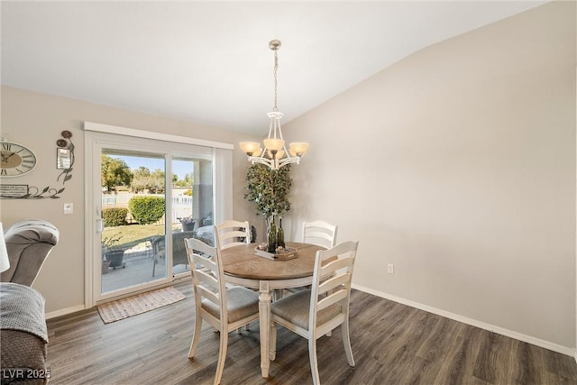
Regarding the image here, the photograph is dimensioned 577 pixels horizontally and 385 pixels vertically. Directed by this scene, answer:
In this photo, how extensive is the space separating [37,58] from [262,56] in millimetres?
1985

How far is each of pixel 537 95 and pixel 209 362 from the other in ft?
11.9

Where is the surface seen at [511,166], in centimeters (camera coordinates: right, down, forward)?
(212, -25, 240)

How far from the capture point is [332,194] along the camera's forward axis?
12.5 feet

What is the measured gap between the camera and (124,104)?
2988mm

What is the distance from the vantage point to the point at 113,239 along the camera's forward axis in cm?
313

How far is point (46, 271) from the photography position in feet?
8.54

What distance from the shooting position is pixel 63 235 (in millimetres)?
2691

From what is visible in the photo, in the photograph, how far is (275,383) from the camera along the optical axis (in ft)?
5.87

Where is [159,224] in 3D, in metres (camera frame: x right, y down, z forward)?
(-1.78, 0.45, 3.47)

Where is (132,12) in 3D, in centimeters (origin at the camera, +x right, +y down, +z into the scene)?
(-121, -139, 195)

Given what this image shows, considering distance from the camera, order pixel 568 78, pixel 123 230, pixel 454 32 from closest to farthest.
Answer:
pixel 568 78 → pixel 454 32 → pixel 123 230

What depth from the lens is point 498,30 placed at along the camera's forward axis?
8.14ft

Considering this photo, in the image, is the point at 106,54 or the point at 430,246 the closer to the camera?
the point at 106,54

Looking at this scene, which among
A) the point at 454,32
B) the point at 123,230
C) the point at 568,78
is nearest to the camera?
the point at 568,78

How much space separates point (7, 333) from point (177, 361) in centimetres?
143

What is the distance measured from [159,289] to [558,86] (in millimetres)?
4788

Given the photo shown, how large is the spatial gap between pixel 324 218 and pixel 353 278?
3.11 ft

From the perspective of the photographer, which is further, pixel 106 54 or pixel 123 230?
pixel 123 230

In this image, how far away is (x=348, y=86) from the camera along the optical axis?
354 centimetres

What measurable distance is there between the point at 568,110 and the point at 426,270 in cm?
193

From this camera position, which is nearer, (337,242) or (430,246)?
(430,246)

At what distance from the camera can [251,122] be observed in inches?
160
